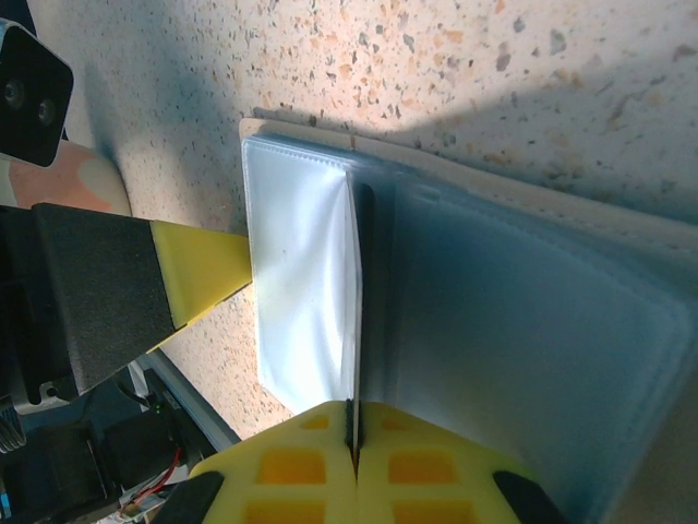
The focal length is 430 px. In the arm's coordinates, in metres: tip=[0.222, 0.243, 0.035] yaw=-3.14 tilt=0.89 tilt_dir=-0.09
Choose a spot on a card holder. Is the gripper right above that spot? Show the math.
Card holder: pixel (524, 317)
Spot straight below the gripper: (419, 388)
Offset right in the picture ≈ 0.023 m
Offset up in the picture ≈ 0.029 m
Picture right, in the arm's axes = (cos(yaw), sin(yaw)) = (cos(-3.14), sin(-3.14)) = (-1.000, -0.002)
Picture up, in the arm's axes = (-sin(yaw), cos(yaw)) = (0.002, -1.000)
Move = offset right × picture right + offset up × picture up = 0.023 × (-1.000, -0.002) + 0.029 × (0.002, -1.000) = (-0.023, -0.029) m
Target = tip + move = (0.222, 0.243) + (-0.023, -0.029) = (0.199, 0.214) m
Distance to move = √((-0.023)² + (-0.029)²) = 0.037 m
Lined up (within 0.02 m)? 0.037 ≥ 0.02, so no
